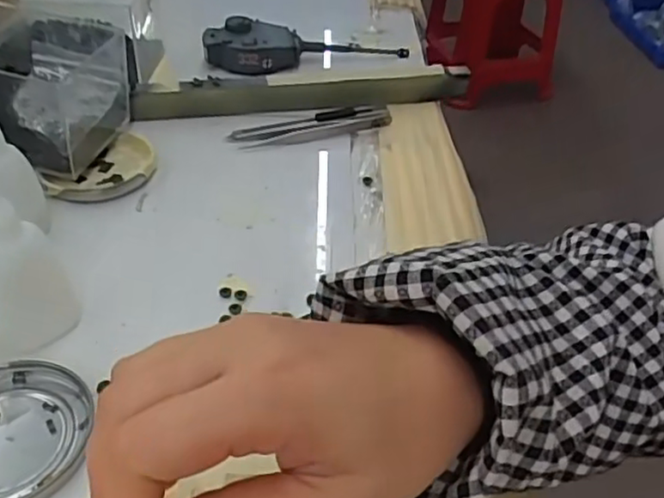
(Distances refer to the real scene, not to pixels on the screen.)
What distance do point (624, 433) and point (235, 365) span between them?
0.579 ft

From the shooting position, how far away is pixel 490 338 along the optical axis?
0.204 metres

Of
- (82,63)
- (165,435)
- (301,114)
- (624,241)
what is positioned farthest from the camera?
(301,114)

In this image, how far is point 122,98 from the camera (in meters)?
0.490

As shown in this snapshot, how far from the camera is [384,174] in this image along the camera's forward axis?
0.464 meters

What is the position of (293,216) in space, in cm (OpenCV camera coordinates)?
(-2.6, -2.1, 43.3)

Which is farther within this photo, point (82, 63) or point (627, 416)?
point (82, 63)

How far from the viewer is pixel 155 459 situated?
0.173 m

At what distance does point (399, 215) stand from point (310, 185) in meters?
0.071

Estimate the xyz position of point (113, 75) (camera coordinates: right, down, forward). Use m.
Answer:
(-0.160, -0.127, 0.476)

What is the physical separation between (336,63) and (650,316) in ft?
1.349

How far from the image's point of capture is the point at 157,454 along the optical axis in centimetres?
17.3

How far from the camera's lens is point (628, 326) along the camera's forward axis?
0.297 meters

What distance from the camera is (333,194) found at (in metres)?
0.455

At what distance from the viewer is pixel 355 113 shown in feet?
1.713

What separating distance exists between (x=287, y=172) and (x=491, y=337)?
0.966ft

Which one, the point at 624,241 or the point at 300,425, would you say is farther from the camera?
the point at 624,241

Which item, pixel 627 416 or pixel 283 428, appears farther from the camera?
pixel 627 416

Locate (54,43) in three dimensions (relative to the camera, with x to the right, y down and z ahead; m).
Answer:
(-0.201, -0.149, 0.468)

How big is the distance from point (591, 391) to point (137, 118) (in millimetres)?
408

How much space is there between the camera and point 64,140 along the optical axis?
424 mm

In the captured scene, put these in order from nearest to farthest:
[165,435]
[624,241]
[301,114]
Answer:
1. [165,435]
2. [624,241]
3. [301,114]

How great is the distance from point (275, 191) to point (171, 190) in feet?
0.237
